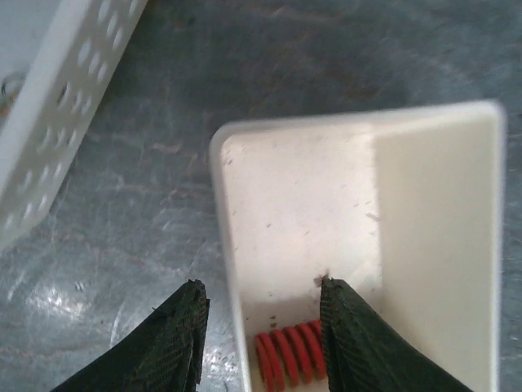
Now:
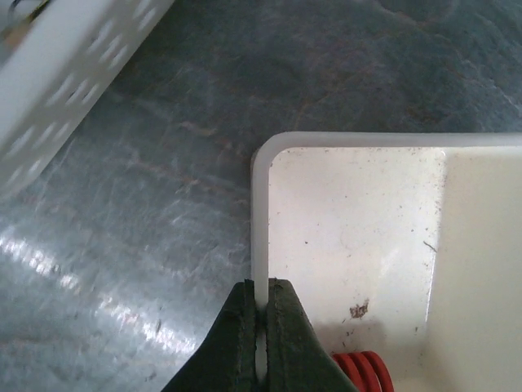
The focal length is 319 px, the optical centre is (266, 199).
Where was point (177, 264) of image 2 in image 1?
[175, 262]
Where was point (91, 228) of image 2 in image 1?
[98, 246]
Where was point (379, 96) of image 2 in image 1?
[314, 86]
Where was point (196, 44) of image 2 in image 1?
[149, 81]
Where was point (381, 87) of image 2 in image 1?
[313, 78]
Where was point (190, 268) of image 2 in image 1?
[187, 264]
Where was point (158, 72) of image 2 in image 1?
[124, 110]
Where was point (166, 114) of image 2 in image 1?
[138, 142]
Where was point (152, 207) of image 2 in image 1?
[144, 219]
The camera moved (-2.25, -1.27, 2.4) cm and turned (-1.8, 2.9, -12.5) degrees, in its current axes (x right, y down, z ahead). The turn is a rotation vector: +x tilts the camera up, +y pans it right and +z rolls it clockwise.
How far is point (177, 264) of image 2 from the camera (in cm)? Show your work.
Match in image 1: (175, 262)
Lens distortion: small
Corrected for the turn = (175, 262) rotated by (1.8, -2.9, 12.5) degrees = (147, 230)
Parallax in y = 230 - 264 = -34 px
Pixels from centre = 230 - 199 = 31 px
Depth = (focal length · move down - pixels from centre · move ahead) / parallax = (319 · (-1.27) - 31 · 2.4) / (-34) = (-405.13 - 74.4) / (-34) = -479.53 / (-34) = 14.1 cm
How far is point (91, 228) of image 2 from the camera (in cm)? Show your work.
Match in image 1: (98, 246)
Lens distortion: small
Corrected for the turn = (98, 246) rotated by (1.8, -2.9, 12.5) degrees = (72, 197)
Parallax in y = 197 - 228 = -31 px
Pixels from centre = 197 - 199 = -2 px
Depth = (focal length · move down - pixels from centre · move ahead) / parallax = (319 · (-1.27) - (-2) · 2.4) / (-31) = (-405.13 - (-4.8)) / (-31) = -400.33 / (-31) = 12.9 cm
